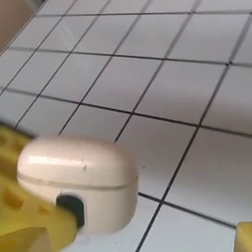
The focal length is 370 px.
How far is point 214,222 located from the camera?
35.3 cm

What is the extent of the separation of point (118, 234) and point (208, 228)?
9.7 cm

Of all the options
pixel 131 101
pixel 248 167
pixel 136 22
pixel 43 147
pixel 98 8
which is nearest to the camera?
pixel 43 147

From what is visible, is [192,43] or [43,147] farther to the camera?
[192,43]

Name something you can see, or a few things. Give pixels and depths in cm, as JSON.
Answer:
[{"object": "charging case", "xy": [79, 178], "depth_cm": 15.1}]

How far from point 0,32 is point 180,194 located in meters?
0.642

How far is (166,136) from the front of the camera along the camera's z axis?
442mm

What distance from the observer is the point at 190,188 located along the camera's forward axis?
1.269 ft

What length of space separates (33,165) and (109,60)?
0.446 m

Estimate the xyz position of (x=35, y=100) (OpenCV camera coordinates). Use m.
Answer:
(-0.149, -0.044, 0.610)

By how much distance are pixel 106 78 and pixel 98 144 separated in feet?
1.361

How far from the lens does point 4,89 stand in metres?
0.673

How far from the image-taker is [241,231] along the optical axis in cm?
8.7

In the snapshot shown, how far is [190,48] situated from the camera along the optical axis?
0.517 m

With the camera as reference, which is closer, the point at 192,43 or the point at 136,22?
the point at 192,43

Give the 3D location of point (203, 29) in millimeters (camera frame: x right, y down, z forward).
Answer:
(113, -142, 531)

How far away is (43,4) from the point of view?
831 millimetres

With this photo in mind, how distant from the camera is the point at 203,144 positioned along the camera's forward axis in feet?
1.350
